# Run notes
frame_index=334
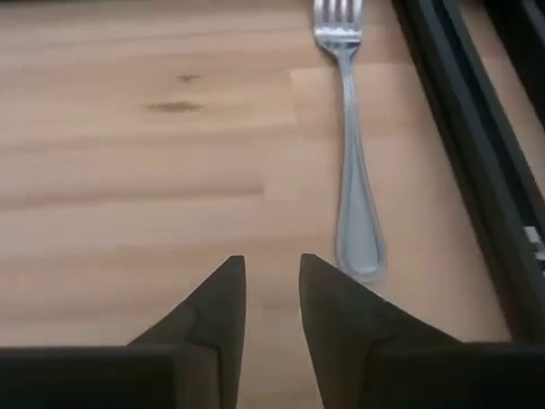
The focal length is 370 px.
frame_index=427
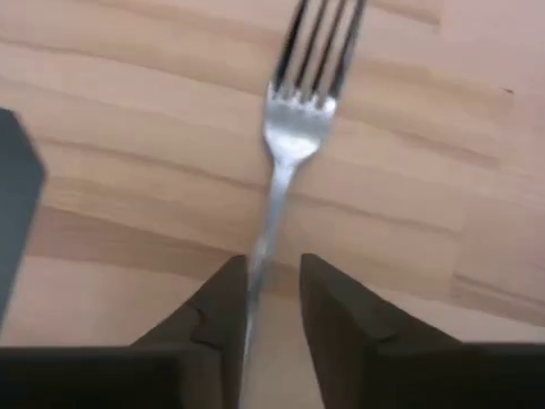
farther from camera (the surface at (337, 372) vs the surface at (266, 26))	The surface at (266, 26)
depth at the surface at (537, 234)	157 millimeters
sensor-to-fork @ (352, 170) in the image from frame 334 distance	181 millimeters
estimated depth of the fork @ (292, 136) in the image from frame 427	150 millimeters
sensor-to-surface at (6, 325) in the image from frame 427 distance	134 millimeters
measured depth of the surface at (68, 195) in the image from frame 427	141 millimeters
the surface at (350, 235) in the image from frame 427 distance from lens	150 millimeters
